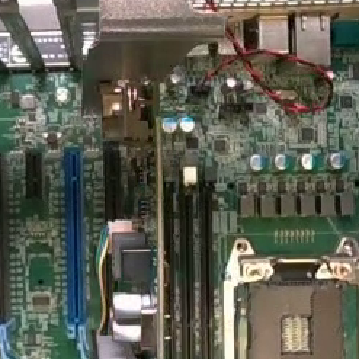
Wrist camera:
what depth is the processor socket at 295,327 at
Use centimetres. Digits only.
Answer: 31.7
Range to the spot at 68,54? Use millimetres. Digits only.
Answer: 263
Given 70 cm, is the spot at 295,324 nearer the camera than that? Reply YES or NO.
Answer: YES
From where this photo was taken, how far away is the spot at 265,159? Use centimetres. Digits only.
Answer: 31.1
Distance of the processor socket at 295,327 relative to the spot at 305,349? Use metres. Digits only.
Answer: 0.013
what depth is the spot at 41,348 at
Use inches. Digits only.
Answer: 11.8
